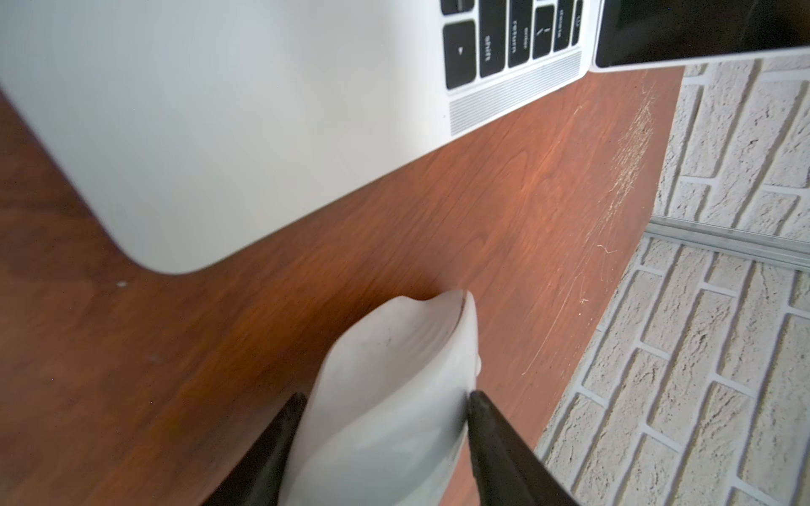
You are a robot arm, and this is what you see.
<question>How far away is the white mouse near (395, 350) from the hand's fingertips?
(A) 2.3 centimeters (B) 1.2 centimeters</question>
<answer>A</answer>
